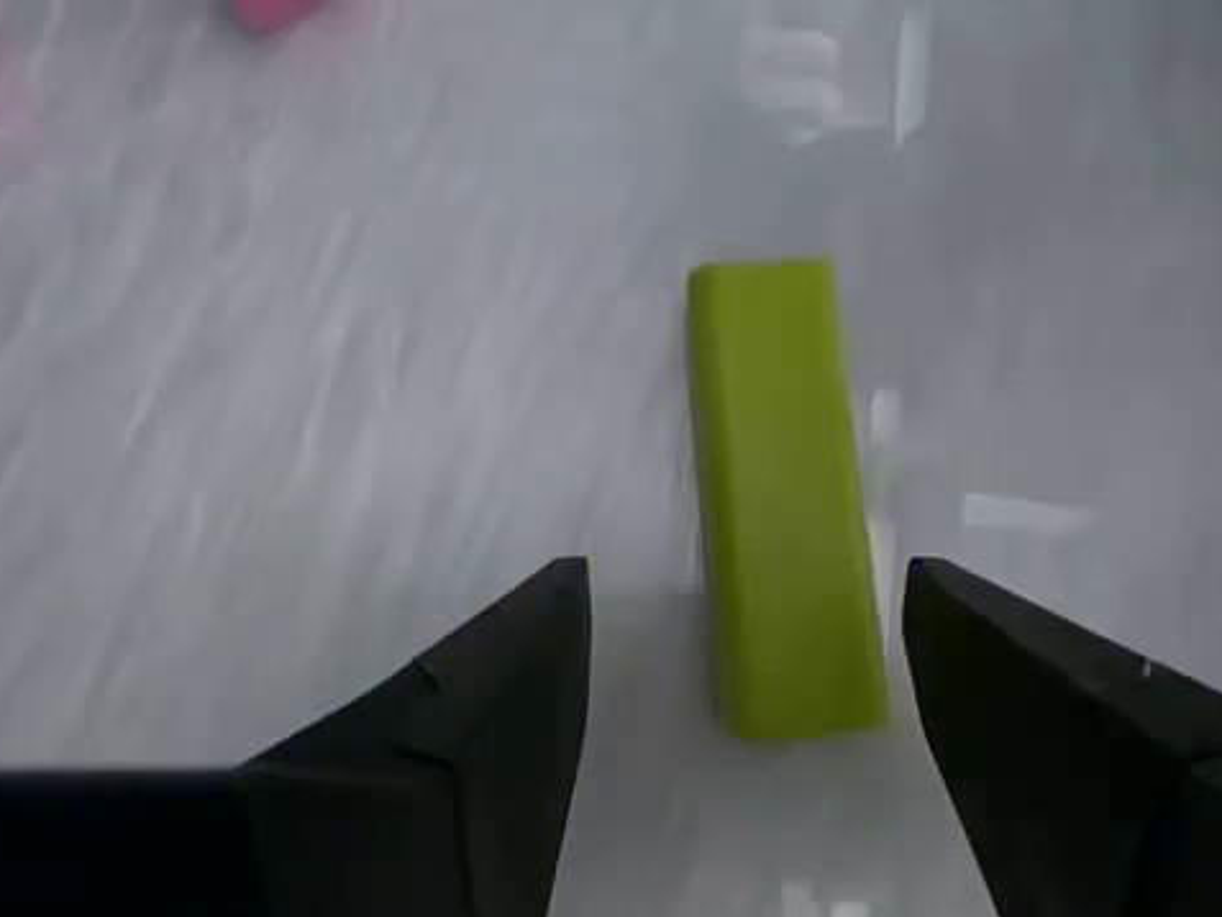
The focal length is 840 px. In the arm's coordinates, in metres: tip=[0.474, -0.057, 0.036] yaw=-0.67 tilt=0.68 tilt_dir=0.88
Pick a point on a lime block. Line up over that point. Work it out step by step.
Lime block: at (787, 487)
Spot straight below the gripper: (722, 630)
Error right in the picture ~ 0.010 m
Error up in the picture ~ 0.022 m
Picture right, in the arm's axes = (cos(yaw), sin(yaw)) = (cos(-0.67), sin(-0.67)) = (0.784, -0.621)
Picture up, in the arm's axes = (-sin(yaw), cos(yaw)) = (0.621, 0.784)
Move = error right * picture right + error up * picture up = 0.010 * (0.784, -0.621) + 0.022 * (0.621, 0.784) = (0.022, 0.011) m
Target = tip + move = (0.474, -0.057) + (0.022, 0.011) = (0.496, -0.046) m
Distance to move = sqrt(0.022**2 + 0.011**2) = 0.025 m
Lined up to begin with (within 0.02 m)? 0.025 >= 0.02, so no
